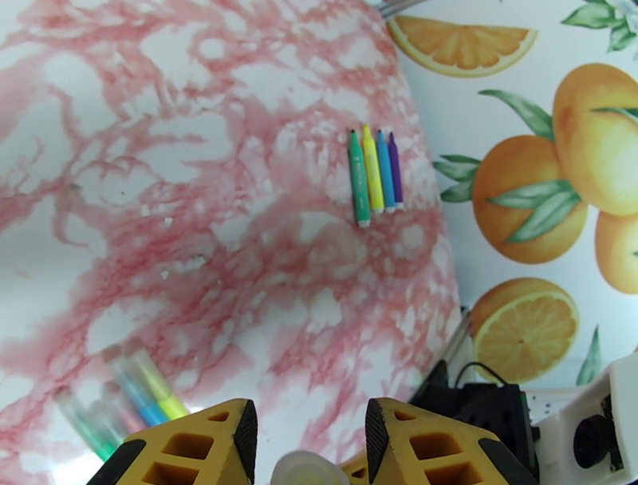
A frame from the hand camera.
<question>Is the purple pen at [395, 167] within a 20 cm straight-line reach from the fingertips of the gripper?</question>
<answer>no</answer>
<question>Name the horizontal side of the yellow pen at [371, 157], as seen in the picture, where the gripper is.</question>
<answer>left</answer>
